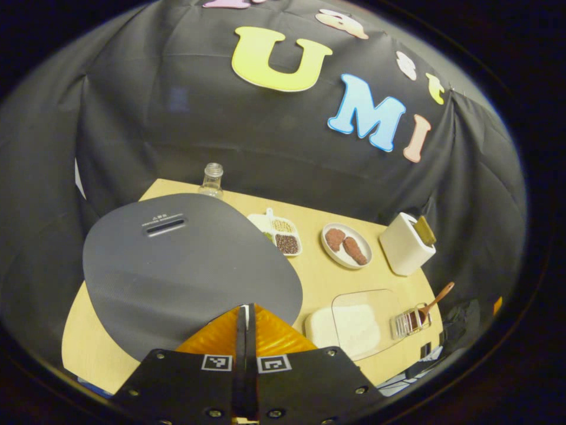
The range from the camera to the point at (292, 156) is 65.9 centimetres.
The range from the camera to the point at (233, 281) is 15.9 centimetres.
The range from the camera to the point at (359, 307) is 44.3 centimetres.
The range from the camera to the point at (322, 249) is 61.6 centimetres.
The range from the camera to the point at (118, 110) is 34.6 centimetres.
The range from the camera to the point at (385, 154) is 74.4 centimetres.
